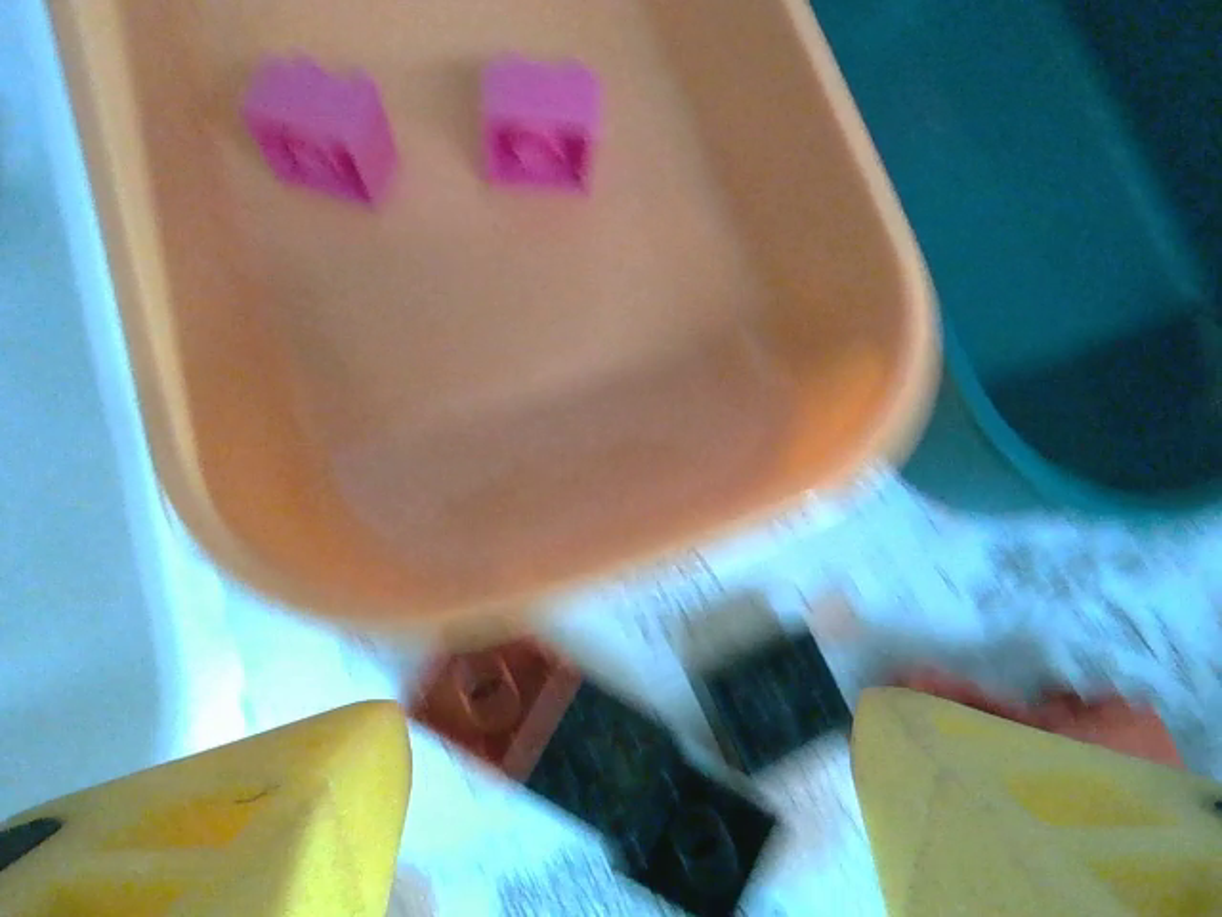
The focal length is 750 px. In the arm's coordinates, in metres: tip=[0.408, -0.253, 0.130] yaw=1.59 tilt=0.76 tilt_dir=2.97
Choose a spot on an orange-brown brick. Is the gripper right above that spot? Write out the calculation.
Orange-brown brick: at (491, 698)
Going straight down, the gripper lands at: (566, 710)
Error right in the image ≈ -0.018 m
Error up in the image ≈ 0.002 m
Image right, in the arm's axes = (cos(yaw), sin(yaw)) = (cos(1.59), sin(1.59)) = (-0.019, 1.000)
Image up, in the arm's axes = (-sin(yaw), cos(yaw)) = (-1.000, -0.019)
Move = error right × image right + error up × image up = -0.018 × (-0.019, 1.000) + 0.002 × (-1.000, -0.019) = (-0.002, -0.018) m
New position = tip + move = (0.408, -0.253) + (-0.002, -0.018) = (0.406, -0.271) m
Distance to move = √((-0.002)² + (-0.018)²) = 0.018 m
Lined up (within 0.02 m)? 0.018 < 0.02, so yes
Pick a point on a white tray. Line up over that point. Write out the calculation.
White tray: at (58, 574)
Going straight down, the gripper lands at: (566, 710)
Error right in the image ≈ -0.127 m
Error up in the image ≈ 0.034 m
Image right, in the arm's axes = (cos(yaw), sin(yaw)) = (cos(1.59), sin(1.59)) = (-0.019, 1.000)
Image up, in the arm's axes = (-sin(yaw), cos(yaw)) = (-1.000, -0.019)
Move = error right × image right + error up × image up = -0.127 × (-0.019, 1.000) + 0.034 × (-1.000, -0.019) = (-0.032, -0.128) m
New position = tip + move = (0.408, -0.253) + (-0.032, -0.128) = (0.376, -0.381) m
Distance to move = √((-0.032)² + (-0.128)²) = 0.132 m
Lined up before the move (within 0.02 m)? 0.132 ≥ 0.02, so no
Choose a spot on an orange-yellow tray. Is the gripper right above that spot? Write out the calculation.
Orange-yellow tray: at (573, 402)
Going straight down, the gripper lands at: (566, 710)
Error right in the image ≈ 0.004 m
Error up in the image ≈ 0.083 m
Image right, in the arm's axes = (cos(yaw), sin(yaw)) = (cos(1.59), sin(1.59)) = (-0.019, 1.000)
Image up, in the arm's axes = (-sin(yaw), cos(yaw)) = (-1.000, -0.019)
Move = error right × image right + error up × image up = 0.004 × (-0.019, 1.000) + 0.083 × (-1.000, -0.019) = (-0.083, 0.002) m
New position = tip + move = (0.408, -0.253) + (-0.083, 0.002) = (0.325, -0.251) m
Distance to move = √((-0.083)² + 0.002²) = 0.083 m
Lined up (within 0.02 m)? 0.083 ≥ 0.02, so no
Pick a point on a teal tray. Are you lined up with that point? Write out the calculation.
Teal tray: at (1070, 287)
Going straight down, the gripper lands at: (566, 710)
Error right in the image ≈ 0.174 m
Error up in the image ≈ 0.132 m
Image right, in the arm's axes = (cos(yaw), sin(yaw)) = (cos(1.59), sin(1.59)) = (-0.019, 1.000)
Image up, in the arm's axes = (-sin(yaw), cos(yaw)) = (-1.000, -0.019)
Move = error right × image right + error up × image up = 0.174 × (-0.019, 1.000) + 0.132 × (-1.000, -0.019) = (-0.135, 0.171) m
New position = tip + move = (0.408, -0.253) + (-0.135, 0.171) = (0.273, -0.082) m
Distance to move = √((-0.135)² + 0.171²) = 0.218 m
Lined up (within 0.02 m)? 0.218 ≥ 0.02, so no
